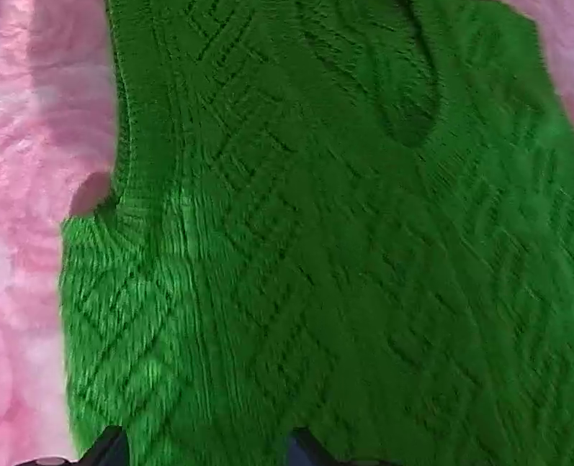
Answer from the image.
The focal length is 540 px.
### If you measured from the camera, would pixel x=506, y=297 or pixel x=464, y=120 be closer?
pixel x=506, y=297

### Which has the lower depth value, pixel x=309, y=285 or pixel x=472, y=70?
pixel x=309, y=285

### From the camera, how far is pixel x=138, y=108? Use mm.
273

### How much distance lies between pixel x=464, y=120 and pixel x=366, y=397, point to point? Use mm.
185

